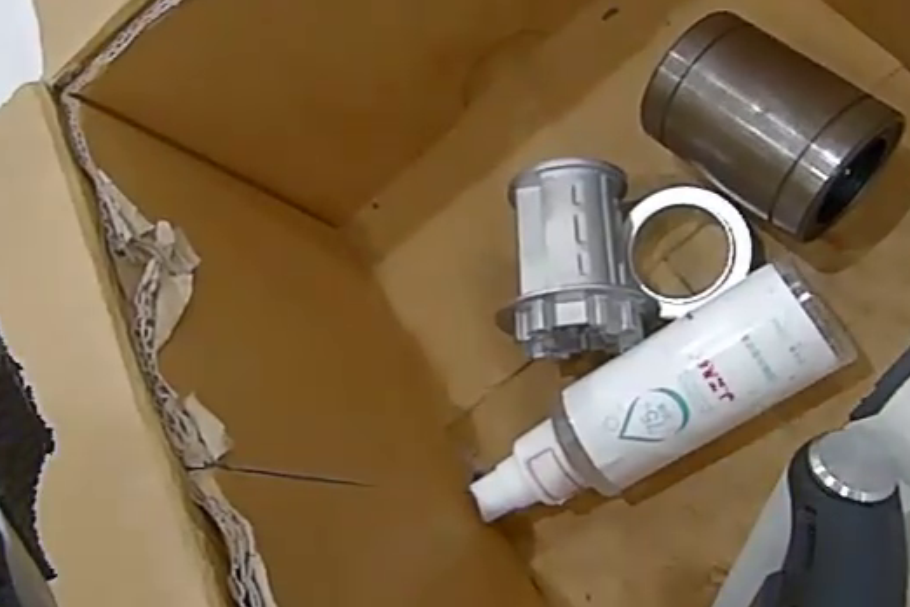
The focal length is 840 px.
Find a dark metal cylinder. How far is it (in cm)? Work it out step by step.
Position in the image: (773, 124)
Edge pixels: (725, 194), (807, 56)
Span in the image = √((807 - 725)² + (194 - 56)²) = 161 px
True span ≈ 5.3 cm
Depth = focal length · true span / span in the image = 840 · 5.3 / 161 = 27.7 cm
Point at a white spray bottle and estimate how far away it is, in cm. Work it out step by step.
Position in the image: (696, 391)
Edge pixels: (474, 500), (817, 303)
Span in the image = √((817 - 474)² + (500 - 303)²) = 396 px
True span ≈ 13.9 cm
Depth = focal length · true span / span in the image = 840 · 13.9 / 396 = 29.5 cm
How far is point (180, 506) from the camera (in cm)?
19.1
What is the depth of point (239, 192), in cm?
33.8
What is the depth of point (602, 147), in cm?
34.7
